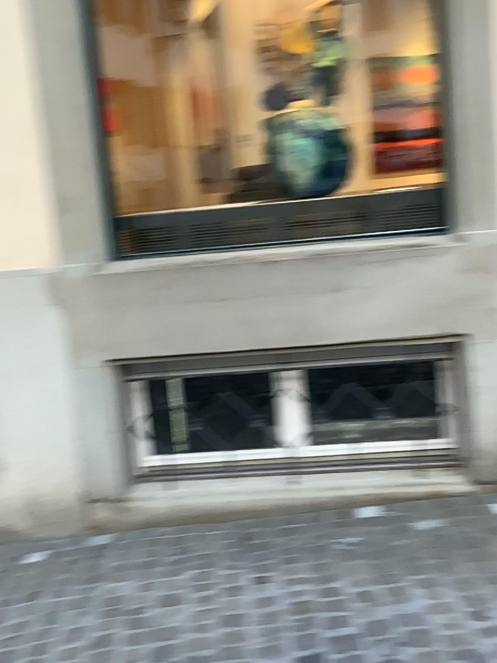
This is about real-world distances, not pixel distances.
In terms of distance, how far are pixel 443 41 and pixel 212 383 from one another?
1742 mm

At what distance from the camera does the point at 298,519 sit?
3.76m

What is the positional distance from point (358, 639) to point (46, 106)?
2.41 m

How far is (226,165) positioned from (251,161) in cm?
12

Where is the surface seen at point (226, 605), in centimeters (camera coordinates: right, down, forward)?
(-8, 92, 306)

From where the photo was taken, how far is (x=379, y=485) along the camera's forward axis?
389 centimetres

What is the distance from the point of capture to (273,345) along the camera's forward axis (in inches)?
150

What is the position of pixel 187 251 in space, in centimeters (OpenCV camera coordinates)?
(-27, -36, 401)

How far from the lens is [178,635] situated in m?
2.90

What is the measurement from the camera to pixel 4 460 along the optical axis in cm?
394

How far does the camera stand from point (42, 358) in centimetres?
386

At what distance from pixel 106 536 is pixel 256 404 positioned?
87 cm

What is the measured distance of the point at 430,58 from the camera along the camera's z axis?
3.59 m

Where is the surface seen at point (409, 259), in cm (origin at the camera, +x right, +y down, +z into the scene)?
(66, -29, 368)

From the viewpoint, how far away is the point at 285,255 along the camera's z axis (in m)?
3.75

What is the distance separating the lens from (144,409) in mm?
4069
